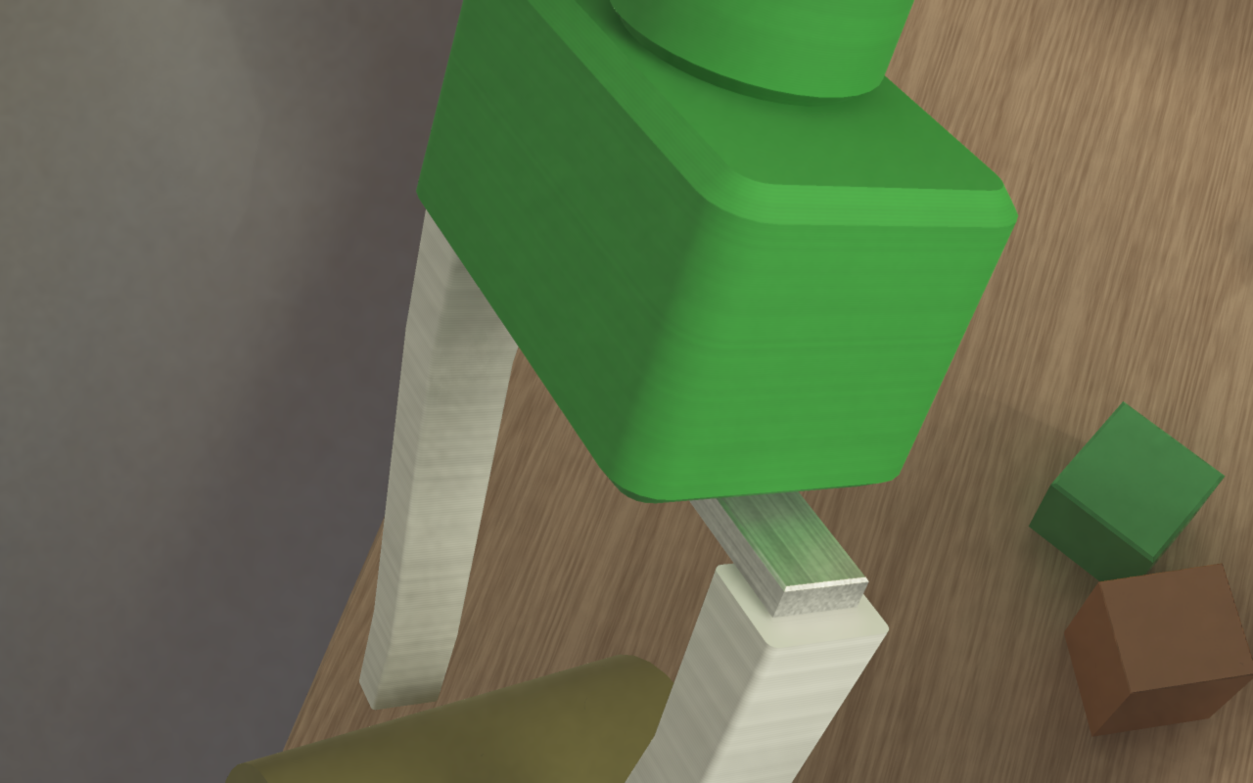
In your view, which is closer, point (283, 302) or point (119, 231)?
point (119, 231)

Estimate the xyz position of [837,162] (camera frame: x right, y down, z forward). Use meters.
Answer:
(0.029, -0.031, 0.235)

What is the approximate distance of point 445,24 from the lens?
1.067 metres

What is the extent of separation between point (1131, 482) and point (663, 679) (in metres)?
0.316

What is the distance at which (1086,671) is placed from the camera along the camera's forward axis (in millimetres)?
630

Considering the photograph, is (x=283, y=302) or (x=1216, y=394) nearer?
(x=1216, y=394)

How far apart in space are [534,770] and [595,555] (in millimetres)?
328

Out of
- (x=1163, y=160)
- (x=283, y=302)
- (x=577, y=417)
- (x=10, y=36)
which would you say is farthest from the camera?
(x=283, y=302)

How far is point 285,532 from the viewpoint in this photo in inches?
41.64

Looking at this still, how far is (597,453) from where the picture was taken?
0.249 meters

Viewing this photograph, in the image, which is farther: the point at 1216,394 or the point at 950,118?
the point at 950,118

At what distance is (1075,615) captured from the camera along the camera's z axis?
2.148 ft

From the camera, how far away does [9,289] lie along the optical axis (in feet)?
2.174

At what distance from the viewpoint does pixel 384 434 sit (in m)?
1.198

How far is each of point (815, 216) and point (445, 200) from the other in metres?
0.084

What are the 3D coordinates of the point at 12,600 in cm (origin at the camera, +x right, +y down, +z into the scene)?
(-26.3, 8.9, 74.0)

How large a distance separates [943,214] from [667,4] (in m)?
0.048

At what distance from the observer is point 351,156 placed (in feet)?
3.205

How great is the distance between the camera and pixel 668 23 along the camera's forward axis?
9.50 inches

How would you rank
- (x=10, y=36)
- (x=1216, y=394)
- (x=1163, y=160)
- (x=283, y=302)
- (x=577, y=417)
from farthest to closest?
(x=283, y=302) > (x=1163, y=160) > (x=1216, y=394) > (x=10, y=36) > (x=577, y=417)

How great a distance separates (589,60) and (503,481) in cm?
44.5

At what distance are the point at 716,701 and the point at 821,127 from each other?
85 millimetres

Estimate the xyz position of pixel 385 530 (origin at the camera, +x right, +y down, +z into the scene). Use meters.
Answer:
(-0.051, 0.029, 0.365)
